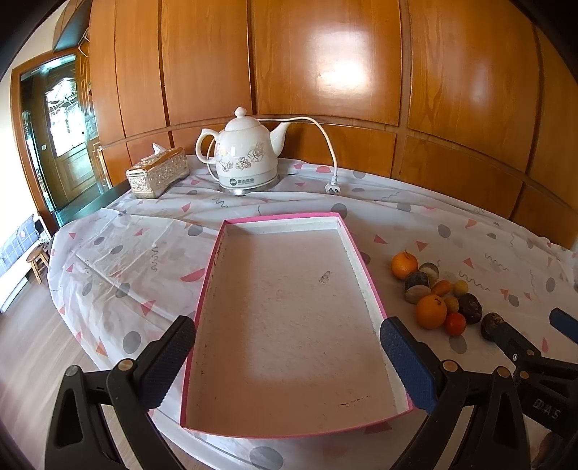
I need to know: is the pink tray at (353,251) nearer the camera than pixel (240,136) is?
Yep
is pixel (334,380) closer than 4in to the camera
Nope
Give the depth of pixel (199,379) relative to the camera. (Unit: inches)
7.0in
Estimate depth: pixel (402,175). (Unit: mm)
479mm
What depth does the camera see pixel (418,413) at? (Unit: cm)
14.2cm
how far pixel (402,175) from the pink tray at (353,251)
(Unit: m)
0.336m
